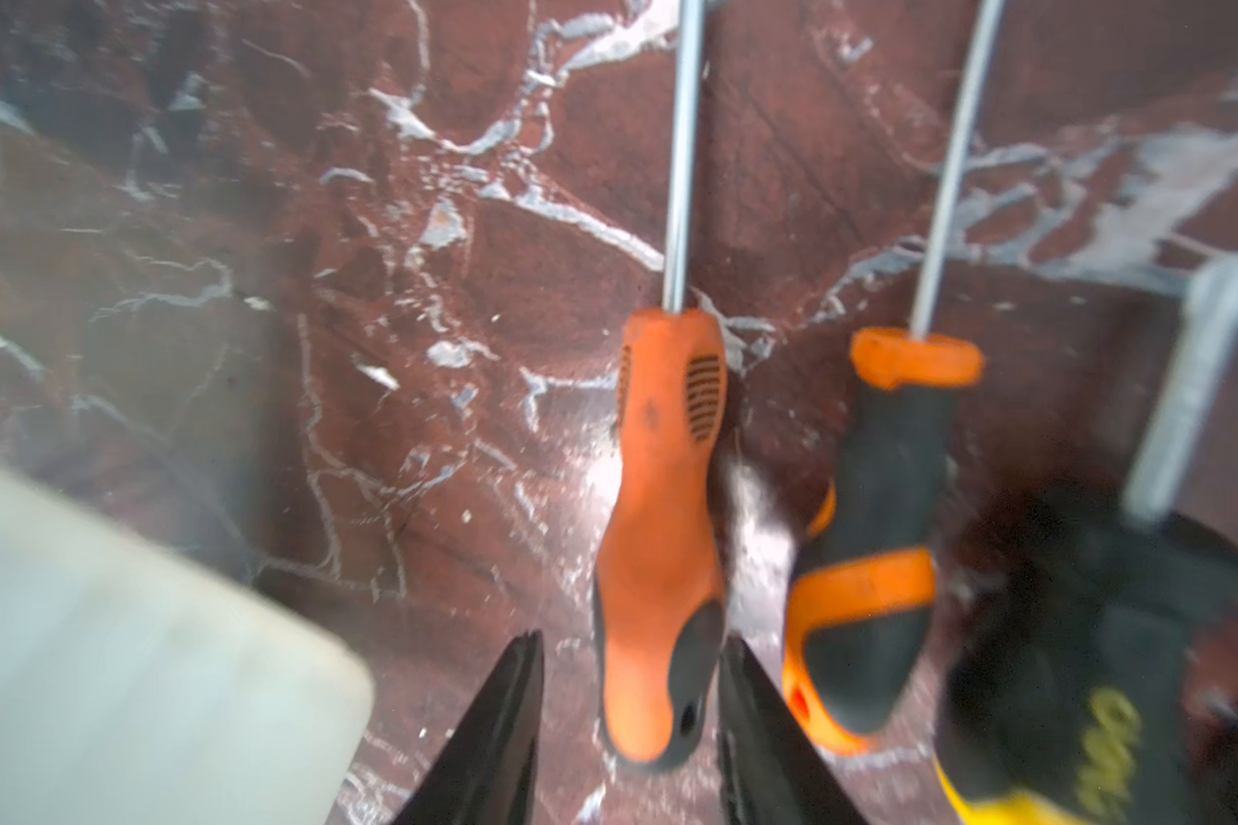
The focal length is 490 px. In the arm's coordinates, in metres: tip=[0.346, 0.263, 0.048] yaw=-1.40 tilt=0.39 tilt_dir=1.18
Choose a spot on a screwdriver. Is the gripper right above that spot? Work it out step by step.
Screwdriver: pixel (861, 596)
Where the gripper would land: (641, 632)
Error right in the image ≈ 0.040 m
Error up in the image ≈ 0.015 m
Image right, in the arm's axes = (cos(yaw), sin(yaw)) = (cos(-1.40), sin(-1.40)) = (0.170, -0.985)
Image up, in the arm's axes = (-sin(yaw), cos(yaw)) = (0.985, 0.170)
Move = error right · image right + error up · image up = 0.040 · (0.170, -0.985) + 0.015 · (0.985, 0.170) = (0.022, -0.037) m
New position = tip + move = (0.346, 0.263) + (0.022, -0.037) = (0.368, 0.226) m
Length of the move = √(0.022² + (-0.037)²) = 0.043 m
Lined up (within 0.02 m)? 0.043 ≥ 0.02, so no
